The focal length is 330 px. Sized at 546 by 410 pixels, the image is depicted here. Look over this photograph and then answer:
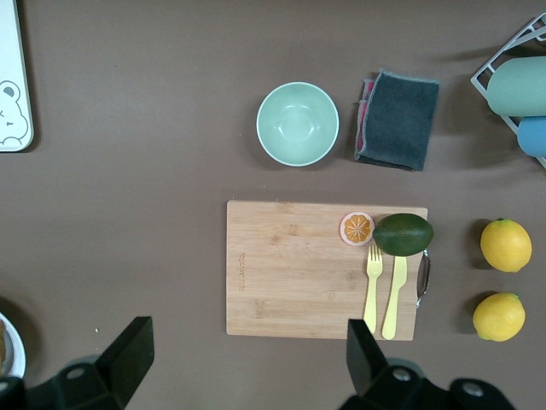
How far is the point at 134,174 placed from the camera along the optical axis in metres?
0.555

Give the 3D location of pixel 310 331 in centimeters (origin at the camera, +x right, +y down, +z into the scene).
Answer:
(6.3, 22.1, 58.1)

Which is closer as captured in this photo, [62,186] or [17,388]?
[17,388]

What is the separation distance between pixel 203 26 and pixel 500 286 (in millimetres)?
663

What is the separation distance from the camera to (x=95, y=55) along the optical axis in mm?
527

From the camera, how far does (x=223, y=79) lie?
529mm

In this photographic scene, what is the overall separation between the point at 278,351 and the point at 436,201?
15.04 inches

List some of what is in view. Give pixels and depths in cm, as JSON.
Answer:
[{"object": "rectangular wooden board", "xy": [320, 269], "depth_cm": 56.0}]

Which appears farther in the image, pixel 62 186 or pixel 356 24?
pixel 62 186

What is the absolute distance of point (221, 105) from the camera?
535 millimetres

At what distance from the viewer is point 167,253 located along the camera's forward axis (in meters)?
0.574

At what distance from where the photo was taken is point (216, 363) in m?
0.605

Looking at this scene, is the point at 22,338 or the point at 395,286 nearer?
the point at 395,286

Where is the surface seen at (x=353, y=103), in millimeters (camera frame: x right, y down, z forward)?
(126, -165, 530)

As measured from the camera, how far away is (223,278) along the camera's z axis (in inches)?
22.79

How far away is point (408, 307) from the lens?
0.569 m

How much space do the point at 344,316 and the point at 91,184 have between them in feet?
1.609

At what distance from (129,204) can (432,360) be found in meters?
0.608
